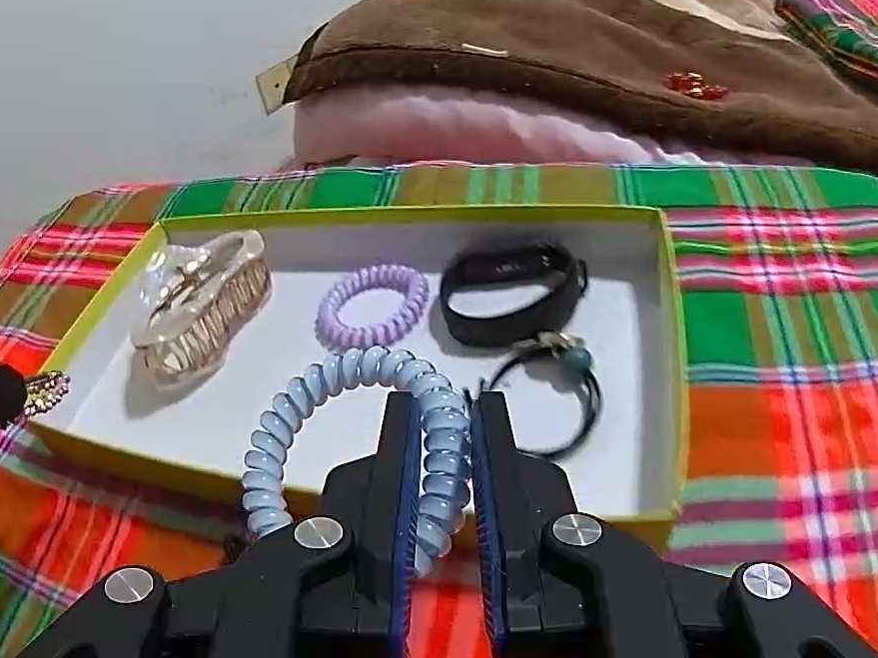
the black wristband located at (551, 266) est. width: 6.9 centimeters.
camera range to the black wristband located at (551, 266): 28.2 centimeters.
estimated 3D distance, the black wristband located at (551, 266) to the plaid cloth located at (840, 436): 15.0 centimeters.
